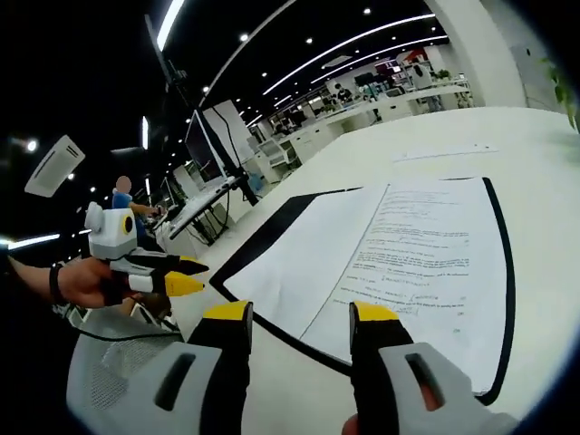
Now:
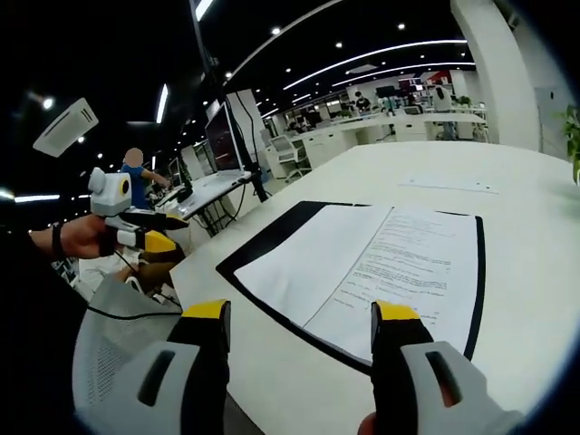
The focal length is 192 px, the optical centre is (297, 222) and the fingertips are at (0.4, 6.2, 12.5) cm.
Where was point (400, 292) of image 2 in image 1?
[413, 279]
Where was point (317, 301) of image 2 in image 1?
[315, 304]
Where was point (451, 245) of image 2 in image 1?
[463, 213]
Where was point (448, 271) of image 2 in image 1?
[467, 243]
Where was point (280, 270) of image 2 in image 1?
[272, 274]
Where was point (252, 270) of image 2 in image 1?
[242, 278]
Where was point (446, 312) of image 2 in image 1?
[475, 295]
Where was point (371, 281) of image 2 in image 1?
[375, 271]
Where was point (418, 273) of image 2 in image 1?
[431, 252]
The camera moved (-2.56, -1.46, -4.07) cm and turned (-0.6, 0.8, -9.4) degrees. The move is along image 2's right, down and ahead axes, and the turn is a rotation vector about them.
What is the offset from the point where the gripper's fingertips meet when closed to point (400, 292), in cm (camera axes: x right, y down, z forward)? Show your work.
In image 1: (413, 279)
Lens distortion: too large to triangulate
Depth: about 20.1 cm
Right of the camera: about 12.7 cm
Down from the camera: about 8.7 cm
From the fingertips = (right, down, depth) - fingertips = (12.7, 8.7, 20.1) - (0.4, 6.2, 12.5) = (12.3, 2.5, 7.6) cm
Between the fingers? no
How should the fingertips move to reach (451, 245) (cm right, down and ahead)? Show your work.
In image 1: (463, 213)
Lens distortion: too large to triangulate
Depth: about 22.1 cm
Right of the camera: about 23.5 cm
Down from the camera: about 3.5 cm
From the fingertips = (right, down, depth) - fingertips = (23.5, 3.5, 22.1) - (0.4, 6.2, 12.5) = (23.1, -2.7, 9.6) cm
Between the fingers? no
